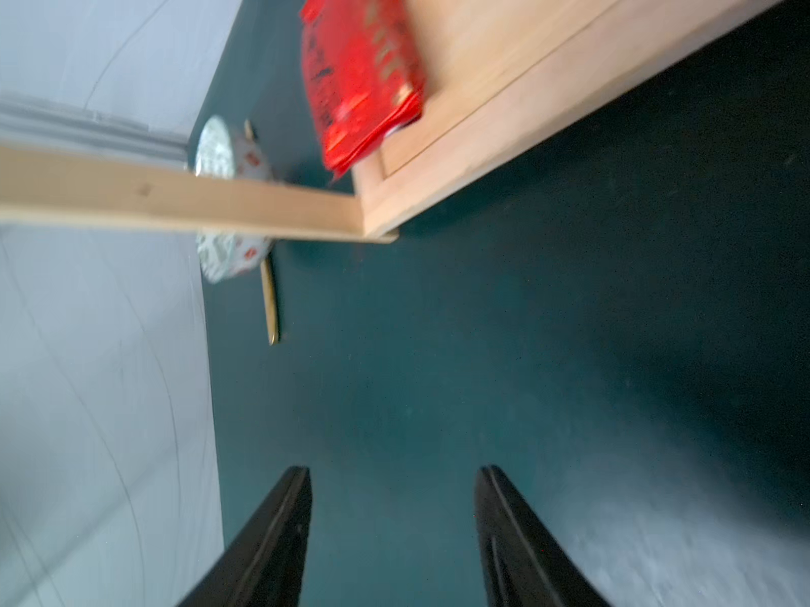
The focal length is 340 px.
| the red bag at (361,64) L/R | left |
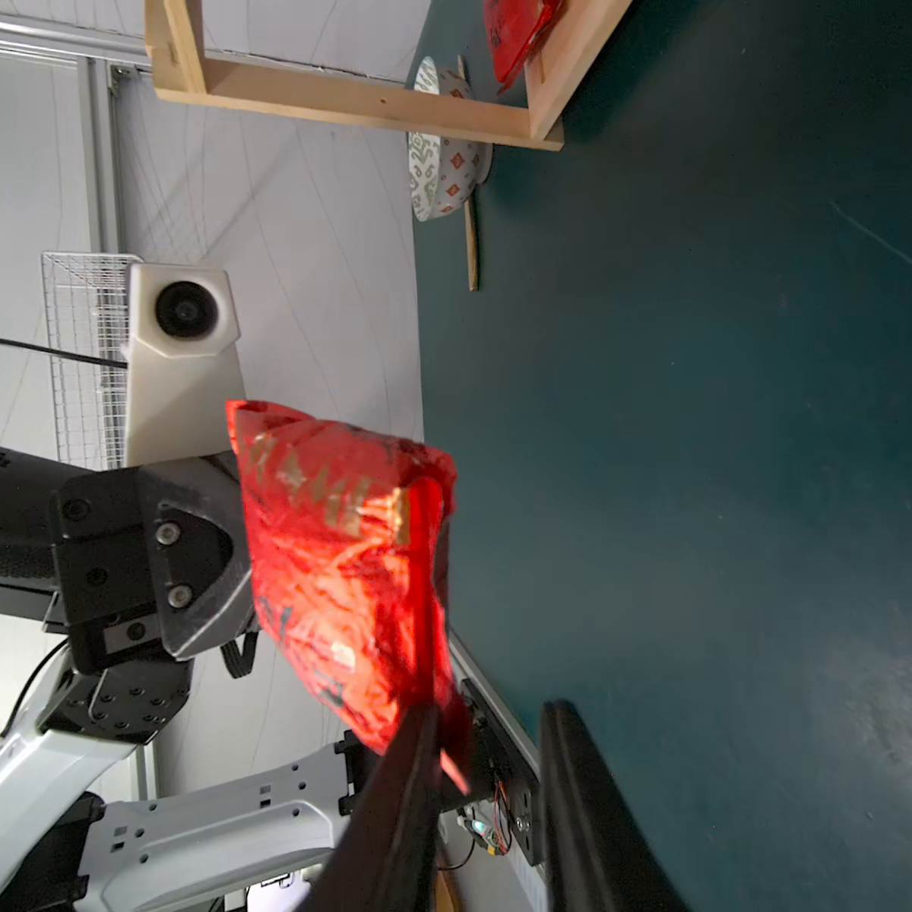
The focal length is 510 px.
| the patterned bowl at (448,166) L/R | left |
